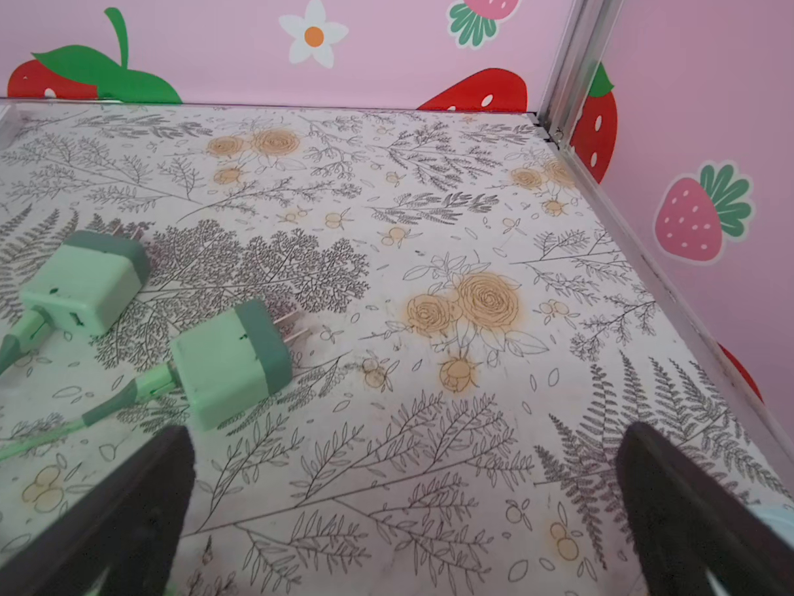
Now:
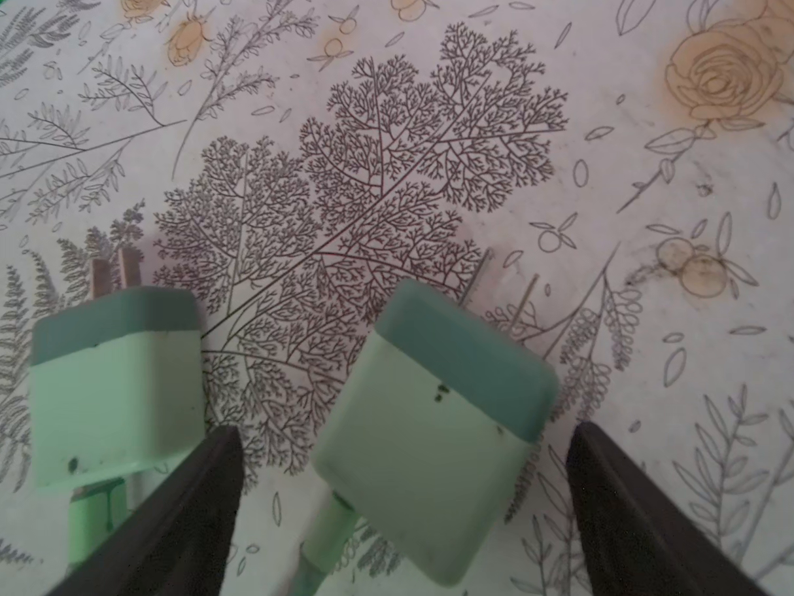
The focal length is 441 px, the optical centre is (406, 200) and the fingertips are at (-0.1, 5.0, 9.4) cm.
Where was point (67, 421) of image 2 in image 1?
[66, 271]
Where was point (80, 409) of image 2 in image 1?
[76, 272]
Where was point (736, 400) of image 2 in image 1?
[356, 429]
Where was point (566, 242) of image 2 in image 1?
[332, 339]
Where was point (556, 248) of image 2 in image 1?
[326, 339]
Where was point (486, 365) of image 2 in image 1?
[267, 338]
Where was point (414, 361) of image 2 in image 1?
[240, 324]
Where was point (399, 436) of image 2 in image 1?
[214, 346]
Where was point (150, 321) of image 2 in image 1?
[134, 260]
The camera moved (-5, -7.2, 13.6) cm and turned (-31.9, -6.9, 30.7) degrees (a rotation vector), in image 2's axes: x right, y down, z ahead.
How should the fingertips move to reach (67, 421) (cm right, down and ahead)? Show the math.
Match in image 1: (66, 271)
Lens distortion: small
With the camera's turn undone = (66, 271) rotated by (31.9, 6.9, -30.7) degrees = (164, 173)
Parallax in y = 173 − 421 = -248 px
Pixels from centre = 173 − 200 = -27 px
Depth = (focal length × move down − pixels from centre × move ahead) ÷ parallax = (441 × (-7.2) − (-27) × 13.6) ÷ (-248) = (-3175.2 − (-367.2)) ÷ (-248) = -2808 ÷ (-248) = 11.3 cm
Right of the camera ≈ -8.7 cm
Down from the camera ≈ 5.3 cm
Offset = (right, down, depth) − fingertips = (-8.7, 5.3, 11.3) − (-0.1, 5.0, 9.4) = (-8.6, 0.3, 1.9) cm
If I closed now, would that point be between the fingertips? no
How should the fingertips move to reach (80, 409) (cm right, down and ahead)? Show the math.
Match in image 1: (76, 272)
Lens distortion: small
With the camera's turn undone = (76, 272) rotated by (31.9, 6.9, -30.7) degrees = (172, 169)
Parallax in y = 169 − 409 = -240 px
Pixels from centre = 169 − 200 = -31 px
Depth = (focal length × move down − pixels from centre × move ahead) ÷ parallax = (441 × (-7.2) − (-31) × 13.6) ÷ (-240) = (-3175.2 − (-421.6)) ÷ (-240) = -2753.6 ÷ (-240) = 11.5 cm
Right of the camera ≈ -8.5 cm
Down from the camera ≈ 5.1 cm
Offset = (right, down, depth) − fingertips = (-8.5, 5.1, 11.5) − (-0.1, 5.0, 9.4) = (-8.4, 0.1, 2.1) cm
If I closed now, would that point be between the fingertips? no
